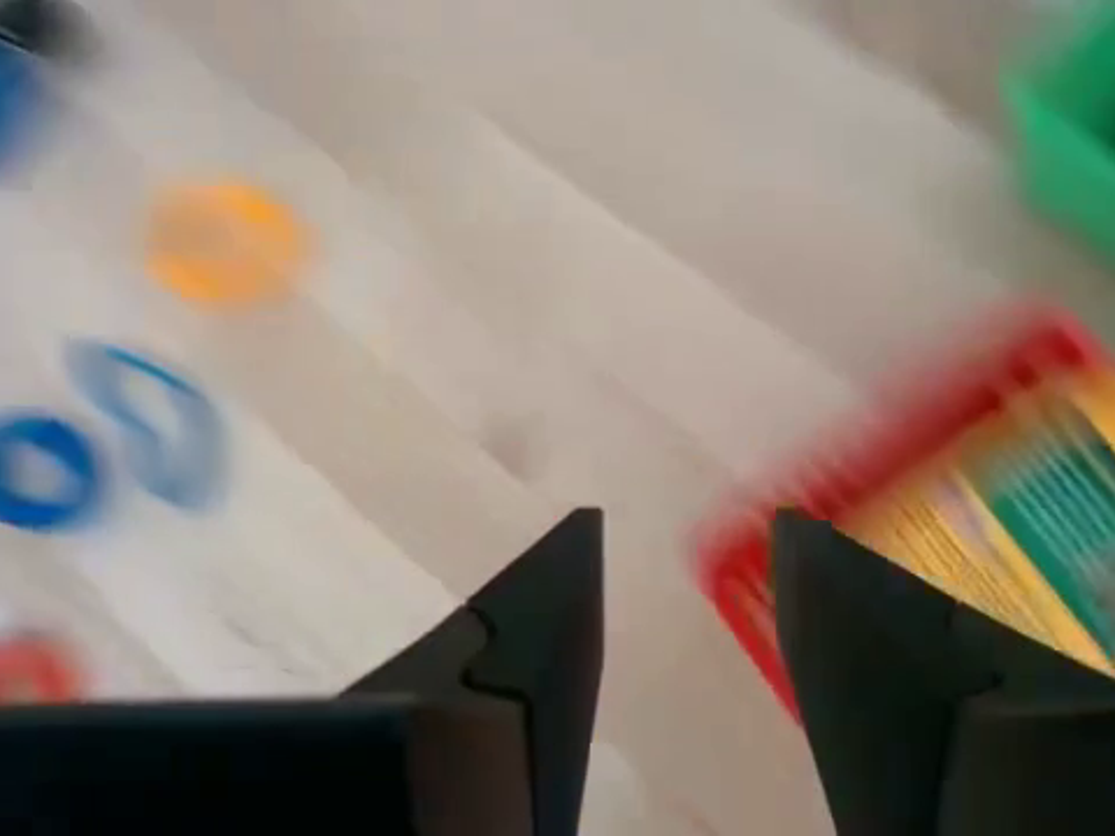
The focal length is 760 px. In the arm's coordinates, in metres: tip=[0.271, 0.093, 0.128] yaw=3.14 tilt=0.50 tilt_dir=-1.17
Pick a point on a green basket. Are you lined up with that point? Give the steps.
Green basket: at (1099, 89)
Where the gripper would land: (748, 513)
Gap right in the image ≈ 0.100 m
Gap up in the image ≈ 0.118 m
Image right, in the arm's axes = (cos(yaw), sin(yaw)) = (cos(3.14), sin(3.14)) = (-1.000, 0.002)
Image up, in the arm's axes = (-sin(yaw), cos(yaw)) = (-0.002, -1.000)
Move = gap right · image right + gap up · image up = 0.100 · (-1.000, 0.002) + 0.118 · (-0.002, -1.000) = (-0.100, -0.118) m
Target = tip + move = (0.271, 0.093) + (-0.100, -0.118) = (0.171, -0.025) m
Distance to move = √((-0.100)² + (-0.118)²) = 0.155 m
Lined up (within 0.02 m)? 0.155 ≥ 0.02, so no
